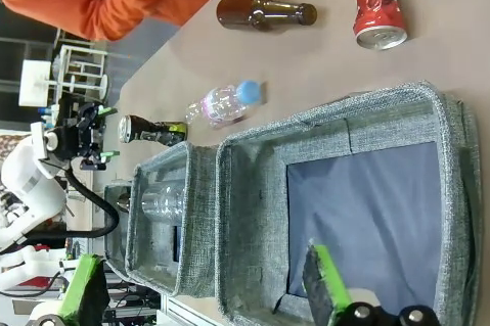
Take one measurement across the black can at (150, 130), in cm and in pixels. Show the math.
True size ~ 13.4 cm
Edge pixels: (118, 128), (186, 133)
Size in the image = sqrt((186 - 118)**2 + (133 - 128)**2) = 68 px
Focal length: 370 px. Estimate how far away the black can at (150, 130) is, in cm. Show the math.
Depth = focal length * true size / size in the image = 370 * 13.4 / 68 = 72.9 cm
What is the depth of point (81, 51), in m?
5.130
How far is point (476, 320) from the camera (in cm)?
22.0
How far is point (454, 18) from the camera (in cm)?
25.4
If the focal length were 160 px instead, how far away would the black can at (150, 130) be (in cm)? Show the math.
Depth = focal length * true size / size in the image = 160 * 13.4 / 68 = 31.5 cm
